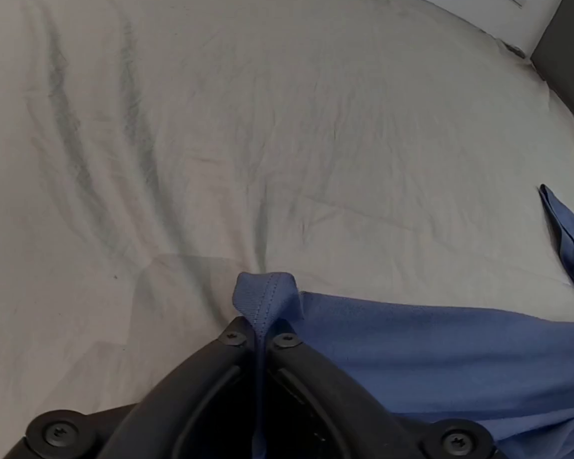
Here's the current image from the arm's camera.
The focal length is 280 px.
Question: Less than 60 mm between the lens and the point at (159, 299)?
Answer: no

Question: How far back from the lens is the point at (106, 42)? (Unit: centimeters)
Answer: 18.3 cm

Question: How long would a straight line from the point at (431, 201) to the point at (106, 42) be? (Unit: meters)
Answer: 0.300 m

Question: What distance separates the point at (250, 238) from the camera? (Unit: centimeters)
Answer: 13.0 cm

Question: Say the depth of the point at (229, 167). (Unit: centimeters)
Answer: 14.7 cm

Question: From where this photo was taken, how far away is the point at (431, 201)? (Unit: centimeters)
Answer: 17.4 cm

